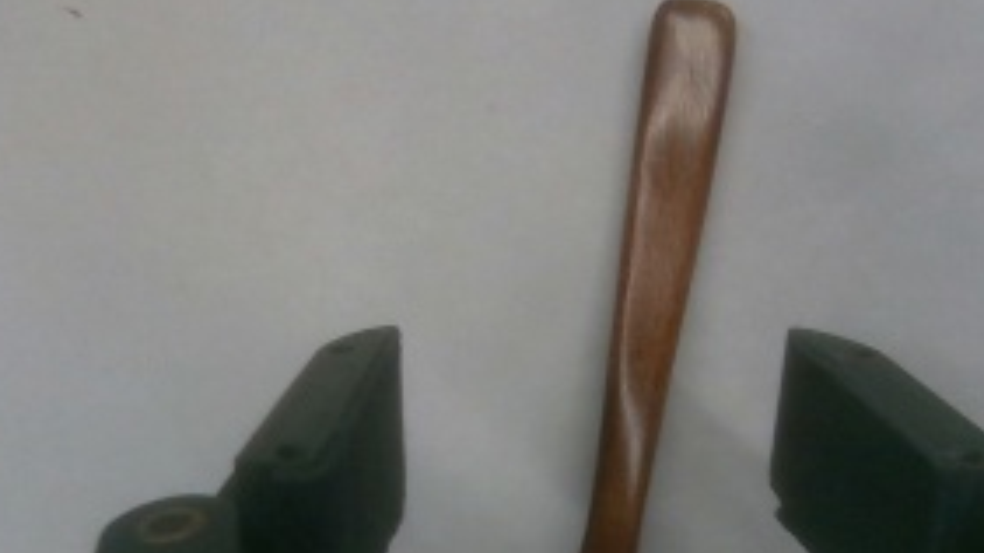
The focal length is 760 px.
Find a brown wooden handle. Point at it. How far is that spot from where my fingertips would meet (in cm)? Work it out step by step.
Where the fingertips would meet: pixel (581, 374), depth ≈ 11.2 cm
Brown wooden handle: pixel (688, 61), depth ≈ 14.1 cm
Forward = object depth - fingertip depth = 14.1 - 11.2 = 2.9 cm
Right of the fingertips ≈ 2.2 cm
Down from the fingertips ≈ -5.6 cm
Distance = sqrt(forward^2 + right^2 + down^2) = sqrt(2.9^2 + 2.2^2 + (-5.6)^2) = 6.7 cm
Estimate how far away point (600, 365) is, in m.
0.138
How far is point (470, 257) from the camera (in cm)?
14.4
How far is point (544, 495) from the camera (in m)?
0.134
